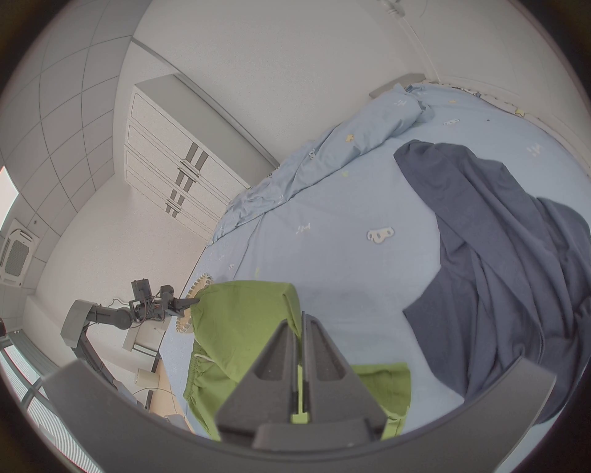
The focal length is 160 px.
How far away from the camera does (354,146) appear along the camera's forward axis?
46.9 cm

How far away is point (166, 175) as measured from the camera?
55.49 inches

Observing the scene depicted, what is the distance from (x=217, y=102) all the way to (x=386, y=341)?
2013 millimetres

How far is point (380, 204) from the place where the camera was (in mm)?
314

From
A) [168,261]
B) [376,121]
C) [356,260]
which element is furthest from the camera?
[168,261]

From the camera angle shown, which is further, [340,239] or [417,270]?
[340,239]

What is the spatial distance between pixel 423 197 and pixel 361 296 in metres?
0.214

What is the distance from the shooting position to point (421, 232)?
8.63 inches

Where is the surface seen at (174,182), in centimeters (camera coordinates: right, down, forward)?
(-135.1, -60.7, 147.5)

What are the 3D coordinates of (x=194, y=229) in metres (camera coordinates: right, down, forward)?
(-1.529, -0.107, 2.184)

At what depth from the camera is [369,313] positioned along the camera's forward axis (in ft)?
0.685

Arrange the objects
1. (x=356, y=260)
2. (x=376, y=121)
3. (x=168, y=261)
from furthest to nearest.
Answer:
(x=168, y=261)
(x=376, y=121)
(x=356, y=260)

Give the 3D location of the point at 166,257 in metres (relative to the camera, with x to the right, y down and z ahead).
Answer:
(-2.153, 0.340, 2.218)

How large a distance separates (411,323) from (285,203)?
58.4 cm

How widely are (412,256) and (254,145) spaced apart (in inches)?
70.09

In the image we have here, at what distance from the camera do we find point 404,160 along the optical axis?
30.7 cm

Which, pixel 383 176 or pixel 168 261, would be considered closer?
pixel 383 176

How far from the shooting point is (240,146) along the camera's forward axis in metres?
1.412

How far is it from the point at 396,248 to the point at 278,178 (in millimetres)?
642

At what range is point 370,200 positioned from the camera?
340 mm

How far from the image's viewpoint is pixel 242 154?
4.599 ft

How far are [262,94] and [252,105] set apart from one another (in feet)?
0.490
